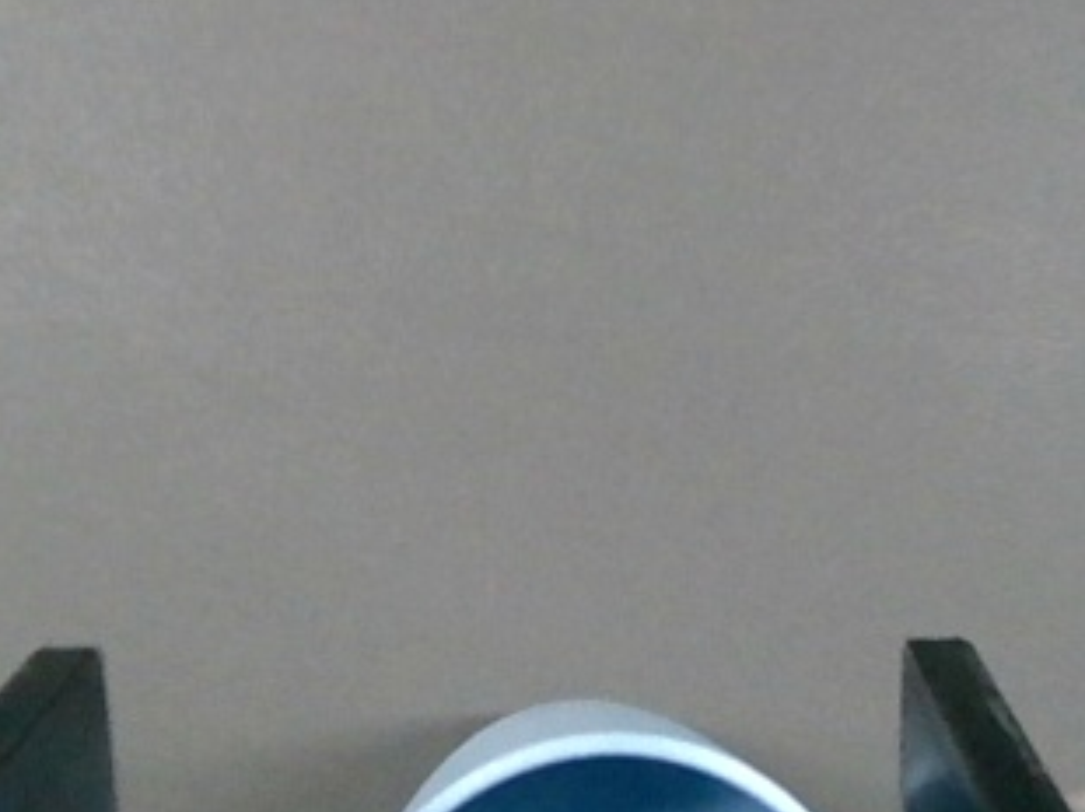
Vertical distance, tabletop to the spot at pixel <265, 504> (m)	0.000
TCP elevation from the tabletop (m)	0.132
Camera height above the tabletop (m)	0.306
